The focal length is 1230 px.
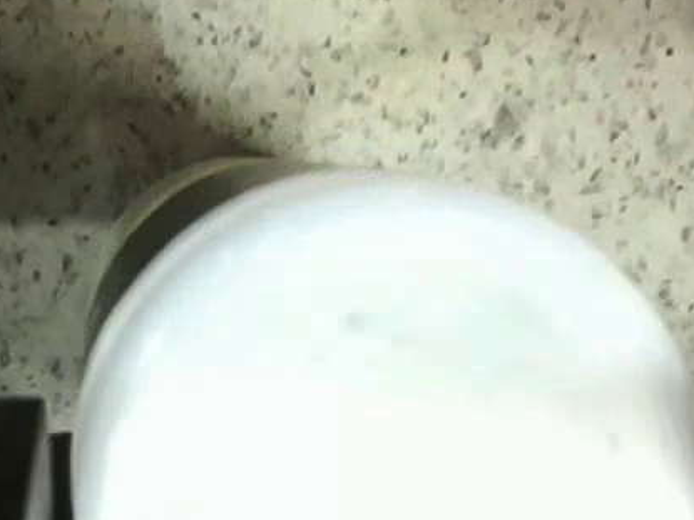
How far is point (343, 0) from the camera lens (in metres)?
0.36

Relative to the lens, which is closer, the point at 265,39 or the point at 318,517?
the point at 318,517

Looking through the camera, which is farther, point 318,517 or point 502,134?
point 502,134

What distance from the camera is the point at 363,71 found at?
36.9cm

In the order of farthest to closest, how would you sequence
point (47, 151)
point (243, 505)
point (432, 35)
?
point (432, 35)
point (47, 151)
point (243, 505)

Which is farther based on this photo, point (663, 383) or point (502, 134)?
point (502, 134)

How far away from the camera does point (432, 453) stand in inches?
6.16

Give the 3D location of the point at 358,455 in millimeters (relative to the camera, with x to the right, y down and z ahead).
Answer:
(1, 24, 154)

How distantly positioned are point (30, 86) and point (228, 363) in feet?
0.71

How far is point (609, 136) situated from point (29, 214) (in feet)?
0.58

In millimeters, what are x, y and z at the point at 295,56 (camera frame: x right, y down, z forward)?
(-16, -59, 363)

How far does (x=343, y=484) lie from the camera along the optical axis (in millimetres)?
153

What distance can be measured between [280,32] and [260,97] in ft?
0.06

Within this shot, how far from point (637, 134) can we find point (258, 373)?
265 millimetres

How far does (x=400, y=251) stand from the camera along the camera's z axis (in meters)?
0.16

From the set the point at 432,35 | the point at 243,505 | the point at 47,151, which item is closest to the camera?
the point at 243,505

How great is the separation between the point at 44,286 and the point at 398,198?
0.21 meters

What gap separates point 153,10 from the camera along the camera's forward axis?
1.152 ft

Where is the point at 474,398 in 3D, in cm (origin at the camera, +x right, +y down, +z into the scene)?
(1.6, 1.8, 15.9)

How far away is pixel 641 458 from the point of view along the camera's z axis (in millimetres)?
163

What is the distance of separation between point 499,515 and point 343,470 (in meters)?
0.02

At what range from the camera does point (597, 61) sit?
1.271ft

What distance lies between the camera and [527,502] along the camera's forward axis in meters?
0.16
